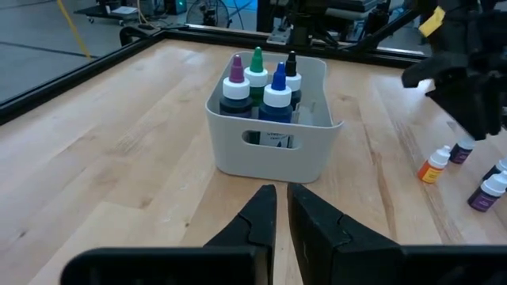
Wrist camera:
Q1. The small orange-tipped bottle closer than 15 centimetres to the fingertips? Write 1 for yes and 0 for no.
A1. 0

